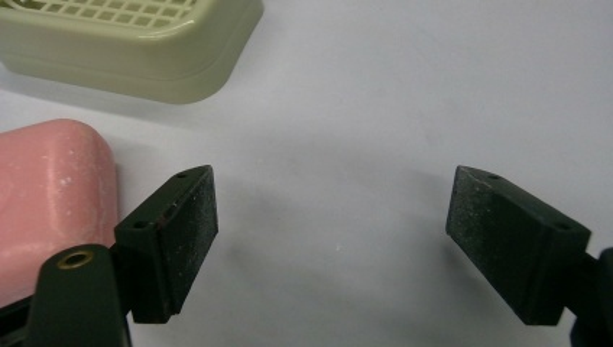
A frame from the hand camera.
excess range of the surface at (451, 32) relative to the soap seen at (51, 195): 0.066 meters.
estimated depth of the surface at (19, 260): 0.083 meters.
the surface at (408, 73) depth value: 0.144 meters.
